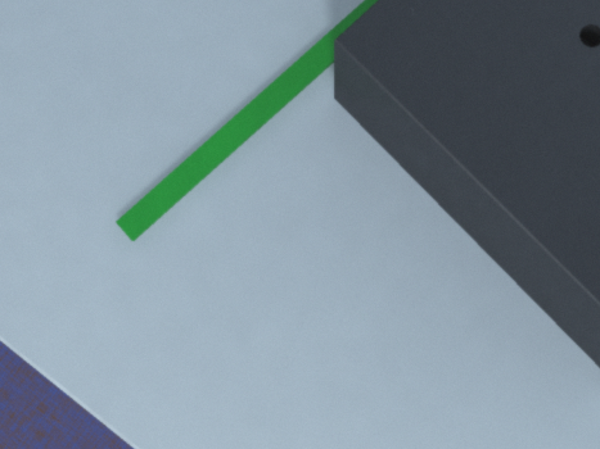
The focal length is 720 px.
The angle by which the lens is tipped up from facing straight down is 6 degrees.
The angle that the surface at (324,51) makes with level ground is 0 degrees.
